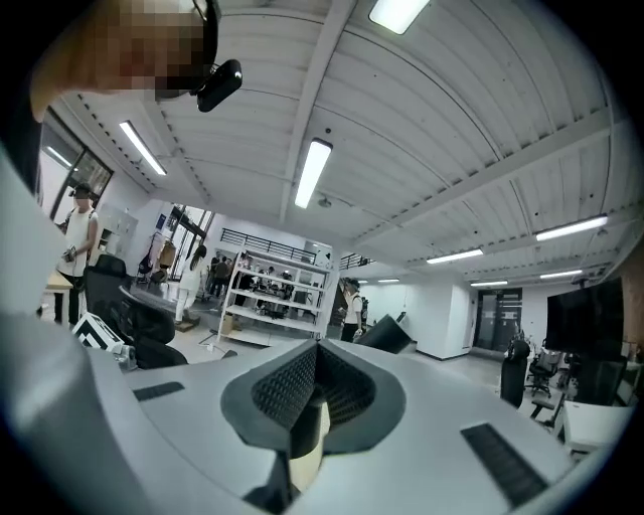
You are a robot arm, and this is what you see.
Find the distance between the surface at x=257, y=183 and the surface at x=236, y=312. Tell me briefly. -> Approximately 2.37 m.
How much larger is the depth of the surface at x=420, y=334 than that of the surface at x=200, y=176? Answer in a sentence. -> The gap is 1.98 m.
Could you work out the distance between the surface at x=440, y=215 and the surface at x=420, y=334? Tell me briefly. -> 4.12 m
